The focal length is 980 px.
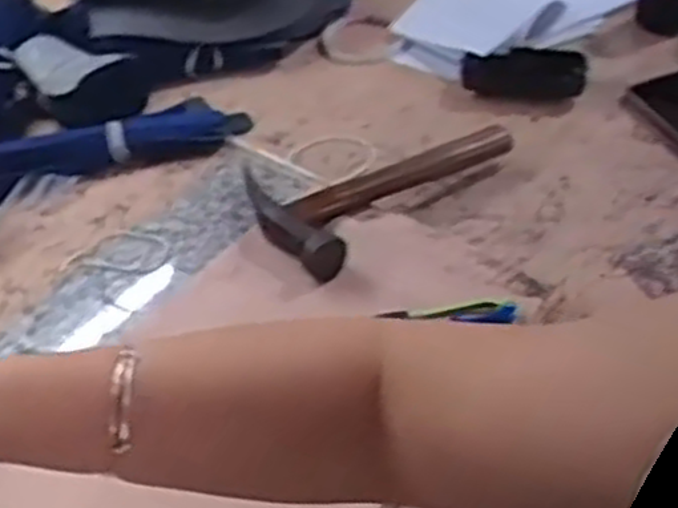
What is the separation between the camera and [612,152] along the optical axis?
814 mm

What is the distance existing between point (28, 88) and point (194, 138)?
0.554 ft

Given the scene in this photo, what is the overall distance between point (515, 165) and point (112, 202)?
326 millimetres

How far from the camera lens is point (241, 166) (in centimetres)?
78.6

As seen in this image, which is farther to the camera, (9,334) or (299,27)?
(299,27)

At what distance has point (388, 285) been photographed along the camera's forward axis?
685 millimetres

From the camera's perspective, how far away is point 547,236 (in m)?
0.74

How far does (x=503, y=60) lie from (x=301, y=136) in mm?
202

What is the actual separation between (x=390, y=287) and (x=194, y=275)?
0.14 metres

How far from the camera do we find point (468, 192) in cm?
78.1

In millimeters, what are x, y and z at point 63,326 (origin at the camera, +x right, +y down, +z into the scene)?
(-190, 50, 683)

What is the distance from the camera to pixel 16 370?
0.44 m

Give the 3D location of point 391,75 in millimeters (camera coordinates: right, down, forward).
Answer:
(49, -168, 921)

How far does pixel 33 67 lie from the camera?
2.842ft

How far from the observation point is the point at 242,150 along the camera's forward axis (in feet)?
2.69

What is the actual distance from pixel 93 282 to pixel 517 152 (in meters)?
0.35

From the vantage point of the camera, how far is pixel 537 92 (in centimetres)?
86.4

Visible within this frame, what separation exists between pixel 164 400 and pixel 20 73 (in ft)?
1.72

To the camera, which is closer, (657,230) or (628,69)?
(657,230)

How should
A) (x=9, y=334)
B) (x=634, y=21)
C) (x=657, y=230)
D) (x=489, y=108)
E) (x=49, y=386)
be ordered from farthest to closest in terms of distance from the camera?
1. (x=634, y=21)
2. (x=489, y=108)
3. (x=657, y=230)
4. (x=9, y=334)
5. (x=49, y=386)

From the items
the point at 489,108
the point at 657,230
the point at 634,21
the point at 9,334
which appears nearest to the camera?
the point at 9,334

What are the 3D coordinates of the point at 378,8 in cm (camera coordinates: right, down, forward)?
(4.1, -25.5, 101.9)
